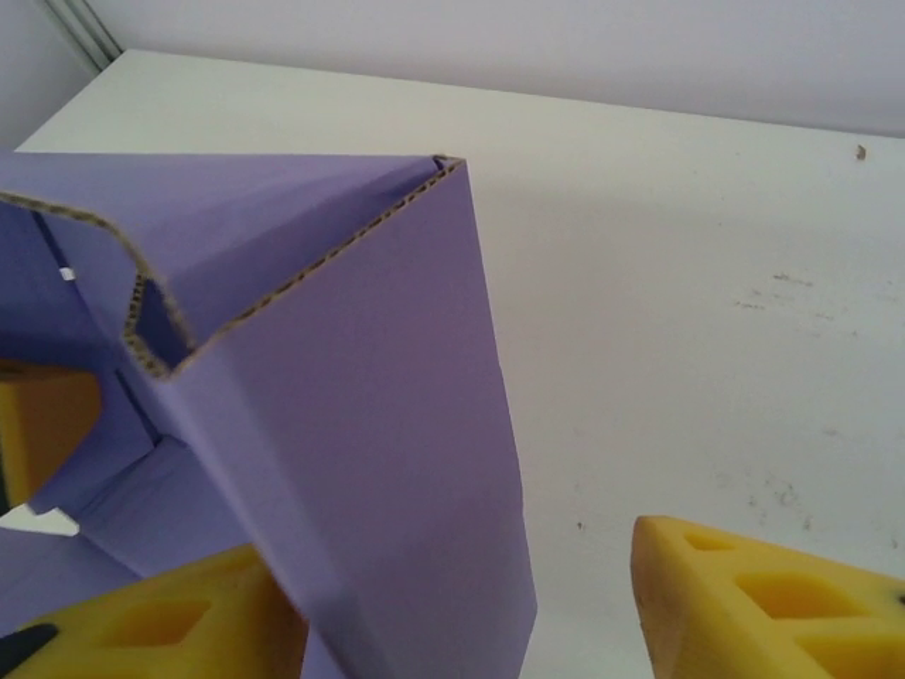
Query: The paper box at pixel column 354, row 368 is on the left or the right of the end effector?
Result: left
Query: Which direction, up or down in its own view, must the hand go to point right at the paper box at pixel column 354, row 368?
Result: up
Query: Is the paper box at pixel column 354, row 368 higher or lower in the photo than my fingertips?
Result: higher
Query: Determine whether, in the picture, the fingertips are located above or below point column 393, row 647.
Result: above
